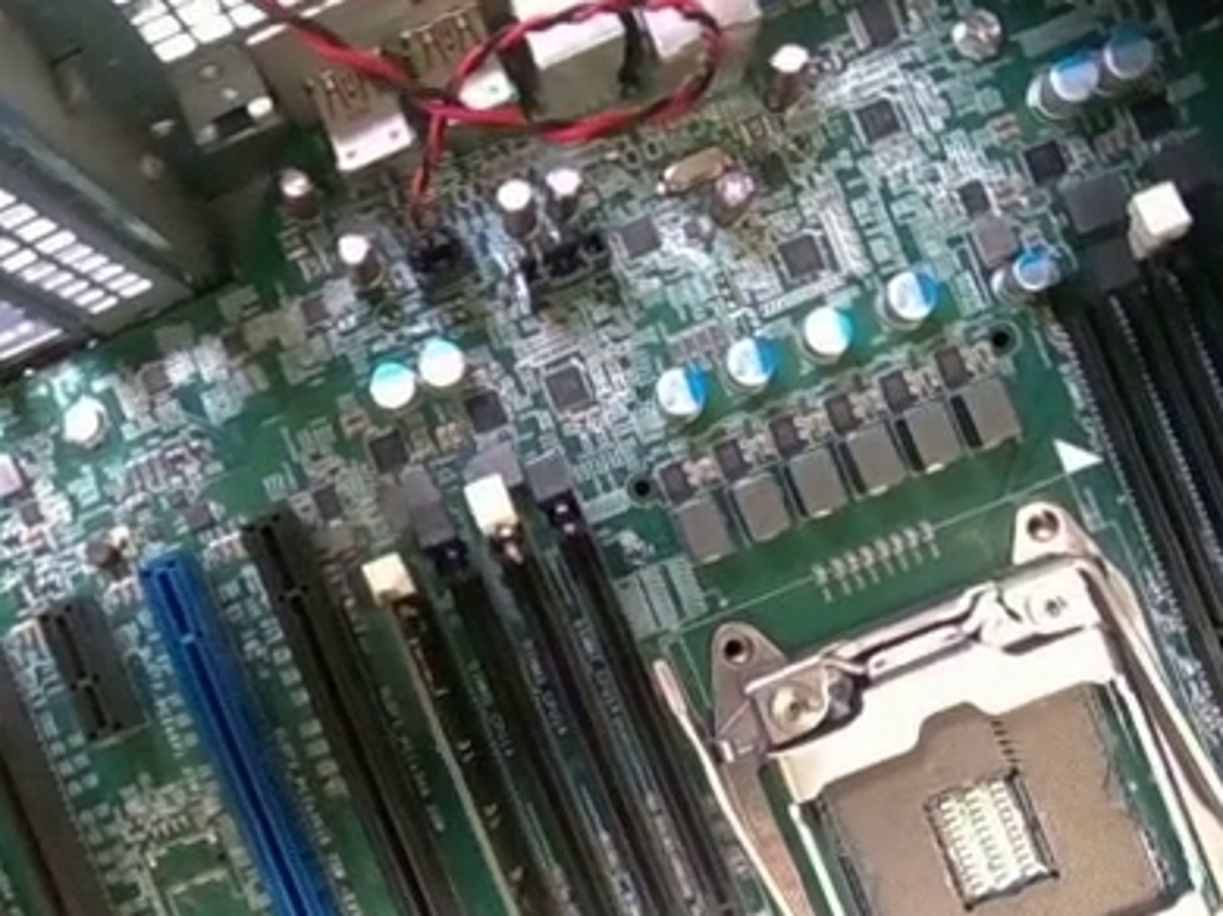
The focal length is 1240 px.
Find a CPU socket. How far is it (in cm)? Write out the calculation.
Pixel: (986, 839)
Edges: (818, 906), (1207, 755)
Size in pixels = √((1207 − 818)² + (906 − 755)²) = 417 px
Real size ≈ 7.2 cm
Distance = focal length × real size ÷ size in pixels = 1240 × 7.2 ÷ 417 = 21.4 cm
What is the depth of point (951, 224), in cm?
21.1
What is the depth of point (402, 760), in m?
0.221
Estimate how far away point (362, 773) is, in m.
0.213
